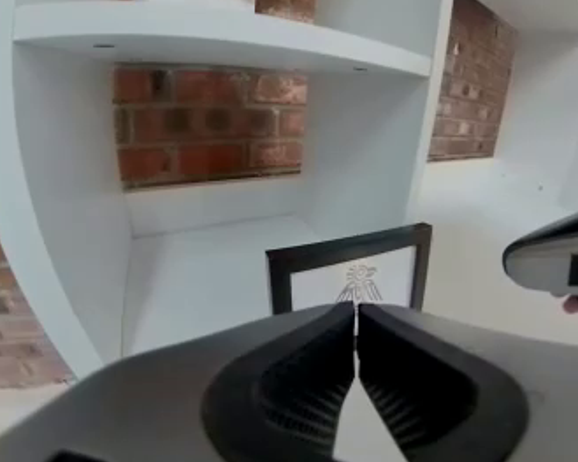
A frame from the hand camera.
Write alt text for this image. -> Black gripper jaws near a dark-framed drawing in front of a white shelf and brickwork.
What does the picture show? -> A black gripper is in front of a white shelf unit, with a dark-framed line drawing between its jaws and the shelf.
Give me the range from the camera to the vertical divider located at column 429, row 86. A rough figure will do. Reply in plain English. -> The distance between the lens and the vertical divider located at column 429, row 86 is 164 mm.
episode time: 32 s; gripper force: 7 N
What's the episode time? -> The episode time is 32 s.
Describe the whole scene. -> A white shelving unit with open compartments stands against red brickwork, which shows through its back. A dark-framed picture with a simple line drawing is near the black gripper jaws at the bottom. At the right edge, part of a grey device is visible with a bit of a fingertip beside it.
